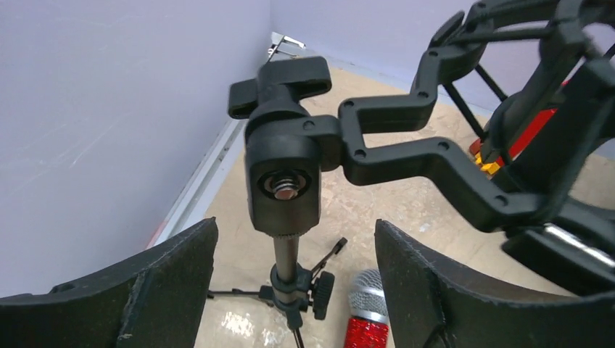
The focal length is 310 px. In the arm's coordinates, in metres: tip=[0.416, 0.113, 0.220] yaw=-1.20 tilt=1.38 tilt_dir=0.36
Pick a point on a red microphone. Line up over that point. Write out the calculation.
Red microphone: at (368, 322)
Spot straight below the gripper: (290, 300)
Error right in the image ≈ 0.070 m
Error up in the image ≈ -0.025 m
Image right, in the arm's axes = (cos(yaw), sin(yaw)) = (cos(-1.20), sin(-1.20)) = (0.362, -0.932)
Image up, in the arm's axes = (-sin(yaw), cos(yaw)) = (0.932, 0.362)
Move = error right · image right + error up · image up = 0.070 · (0.362, -0.932) + (-0.025) · (0.932, 0.362) = (0.002, -0.074) m
New position = tip + move = (0.416, 0.113) + (0.002, -0.074) = (0.418, 0.039) m
Distance to move = √(0.002² + (-0.074)²) = 0.074 m
Lined up already (within 0.02 m)? 0.074 ≥ 0.02, so no
